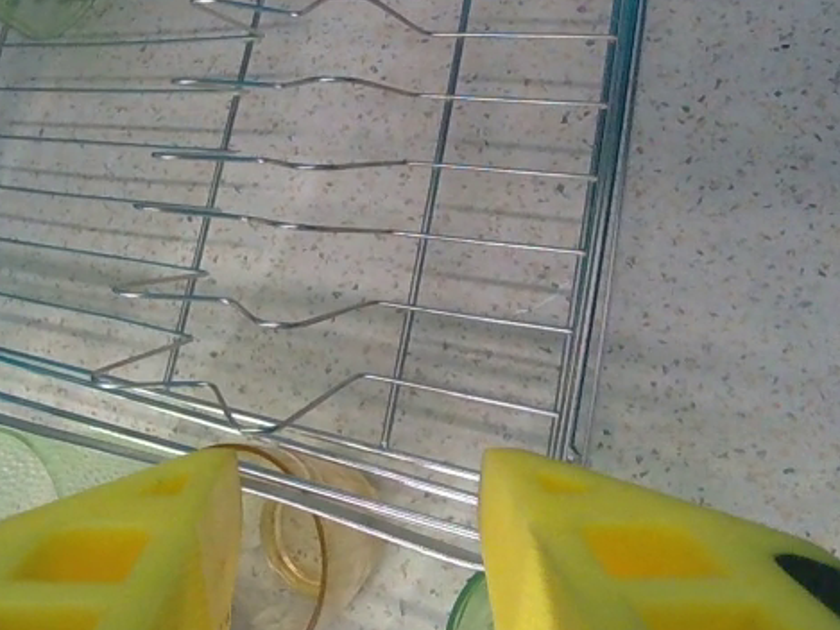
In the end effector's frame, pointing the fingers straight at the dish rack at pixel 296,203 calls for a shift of 28 mm left and 73 mm down.
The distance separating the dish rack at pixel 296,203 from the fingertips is 260 mm.
